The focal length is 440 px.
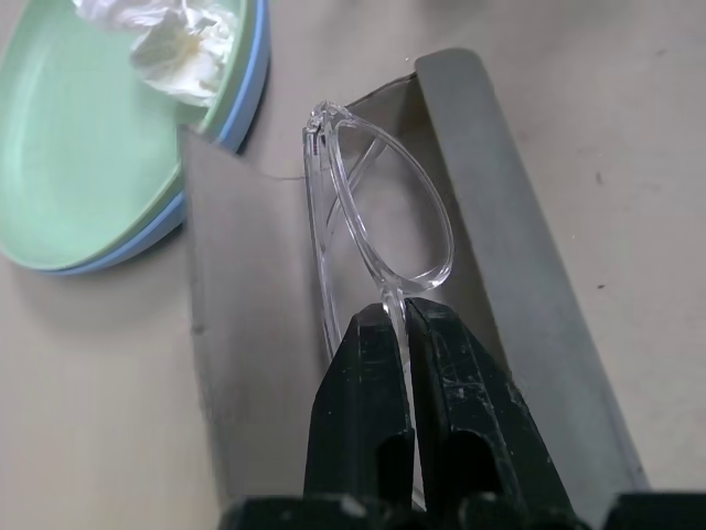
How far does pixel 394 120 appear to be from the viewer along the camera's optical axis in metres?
0.147

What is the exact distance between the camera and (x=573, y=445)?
0.295ft

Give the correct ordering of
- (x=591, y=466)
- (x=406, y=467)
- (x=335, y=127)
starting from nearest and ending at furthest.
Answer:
(x=406, y=467) < (x=591, y=466) < (x=335, y=127)

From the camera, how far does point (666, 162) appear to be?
119 millimetres

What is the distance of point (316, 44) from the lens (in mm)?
174

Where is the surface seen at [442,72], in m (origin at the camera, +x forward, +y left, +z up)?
(0.117, -0.024, 0.053)

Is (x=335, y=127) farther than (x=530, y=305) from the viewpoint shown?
Yes

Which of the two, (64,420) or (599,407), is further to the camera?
(64,420)

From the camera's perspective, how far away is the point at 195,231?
0.117 meters

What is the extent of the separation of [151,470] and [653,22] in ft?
0.747

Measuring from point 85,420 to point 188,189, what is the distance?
12.8 cm

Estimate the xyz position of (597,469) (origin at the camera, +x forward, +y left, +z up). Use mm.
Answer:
(88, -50, -41)

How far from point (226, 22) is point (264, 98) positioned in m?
0.033

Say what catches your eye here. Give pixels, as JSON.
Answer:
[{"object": "clear glasses", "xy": [376, 221]}]

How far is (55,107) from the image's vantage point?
0.791 feet

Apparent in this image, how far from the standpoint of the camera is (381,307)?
0.325 ft

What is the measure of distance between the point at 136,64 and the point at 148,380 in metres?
0.132

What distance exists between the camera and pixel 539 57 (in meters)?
0.138
